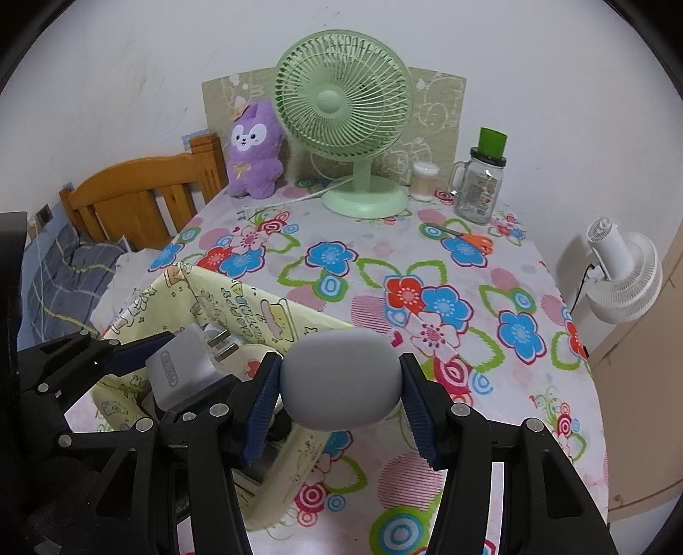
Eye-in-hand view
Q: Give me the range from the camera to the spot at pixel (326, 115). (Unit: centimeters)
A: 30.1
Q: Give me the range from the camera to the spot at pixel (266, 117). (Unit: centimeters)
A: 44.0
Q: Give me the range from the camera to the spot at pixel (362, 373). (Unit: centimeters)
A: 10.3
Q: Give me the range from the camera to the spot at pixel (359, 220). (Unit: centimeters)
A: 44.8
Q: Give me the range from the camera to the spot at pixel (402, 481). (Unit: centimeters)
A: 17.7
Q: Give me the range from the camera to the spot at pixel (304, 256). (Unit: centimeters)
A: 37.5
